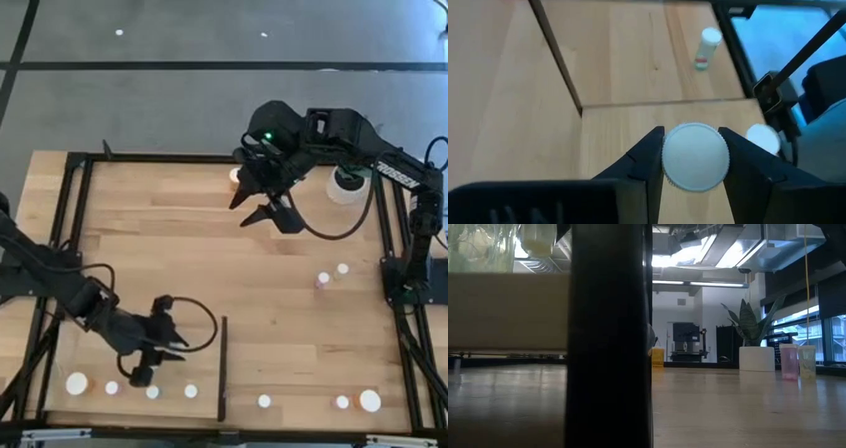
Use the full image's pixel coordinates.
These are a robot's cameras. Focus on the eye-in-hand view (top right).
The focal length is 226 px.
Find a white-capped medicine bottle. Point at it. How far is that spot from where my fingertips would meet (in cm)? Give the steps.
Where the fingertips would meet: at (693, 139), depth ≈ 11.0 cm
White-capped medicine bottle: at (695, 155), depth ≈ 8.7 cm
Forward = object depth − fingertip depth = 8.7 − 11.0 = -2.3 cm
Right of the fingertips ≈ -0.1 cm
Down from the fingertips ≈ 0.2 cm
Distance = √(forward² + right² + down²) = √((-2.3)² + (-0.1)² + 0.2²) = 2.3 cm
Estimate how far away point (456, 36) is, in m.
0.303
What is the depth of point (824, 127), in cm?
62.1
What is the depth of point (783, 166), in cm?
6.7
